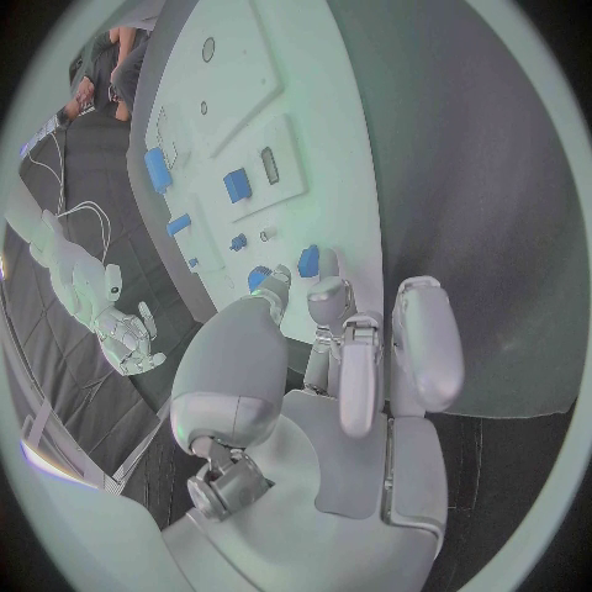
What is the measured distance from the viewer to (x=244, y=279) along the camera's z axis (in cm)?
24.4

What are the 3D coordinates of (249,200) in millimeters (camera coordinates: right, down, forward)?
(-47, -78, 149)

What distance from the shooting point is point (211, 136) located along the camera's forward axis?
0.414ft

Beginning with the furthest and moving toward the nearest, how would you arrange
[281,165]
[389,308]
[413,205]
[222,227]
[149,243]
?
[149,243] → [222,227] → [389,308] → [281,165] → [413,205]

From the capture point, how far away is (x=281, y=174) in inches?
4.61

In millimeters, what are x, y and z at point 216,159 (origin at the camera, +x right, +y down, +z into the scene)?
(-88, -122, 145)

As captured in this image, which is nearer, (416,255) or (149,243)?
(416,255)

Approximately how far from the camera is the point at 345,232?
123mm

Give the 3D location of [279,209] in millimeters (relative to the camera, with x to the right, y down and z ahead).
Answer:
(-17, -66, 144)

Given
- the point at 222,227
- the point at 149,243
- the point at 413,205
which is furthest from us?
the point at 149,243

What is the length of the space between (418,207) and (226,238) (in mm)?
220

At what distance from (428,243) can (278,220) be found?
0.425ft

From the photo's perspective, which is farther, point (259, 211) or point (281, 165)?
point (259, 211)

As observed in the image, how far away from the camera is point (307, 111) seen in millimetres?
86

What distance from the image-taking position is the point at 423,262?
0.105 meters

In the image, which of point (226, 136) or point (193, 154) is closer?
point (226, 136)

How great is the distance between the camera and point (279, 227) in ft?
0.511

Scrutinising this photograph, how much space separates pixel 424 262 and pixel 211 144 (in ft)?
0.711

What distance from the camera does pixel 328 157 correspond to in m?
0.099

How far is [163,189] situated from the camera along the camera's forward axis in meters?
0.217

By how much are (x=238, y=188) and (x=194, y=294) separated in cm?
44.5

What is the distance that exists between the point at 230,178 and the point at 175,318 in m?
1.247

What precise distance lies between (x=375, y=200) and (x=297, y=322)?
167 millimetres
